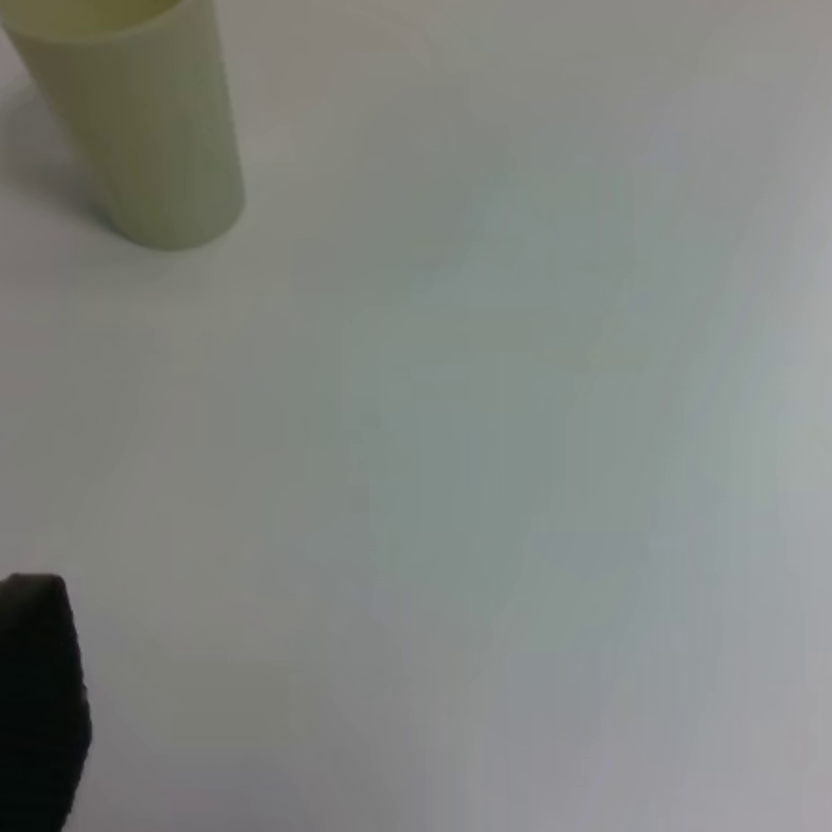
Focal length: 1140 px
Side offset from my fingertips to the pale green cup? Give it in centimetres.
15.2 cm to the left
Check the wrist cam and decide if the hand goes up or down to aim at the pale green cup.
Up
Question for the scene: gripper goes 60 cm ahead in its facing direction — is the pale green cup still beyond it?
No
